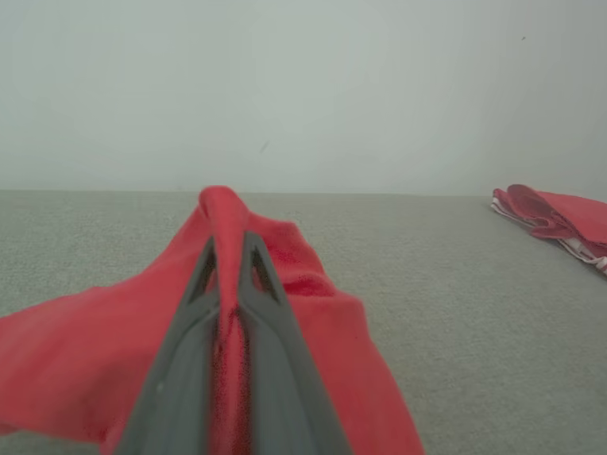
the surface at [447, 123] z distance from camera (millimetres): 680
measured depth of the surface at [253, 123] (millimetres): 549
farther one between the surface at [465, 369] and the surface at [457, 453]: surface at [465, 369]
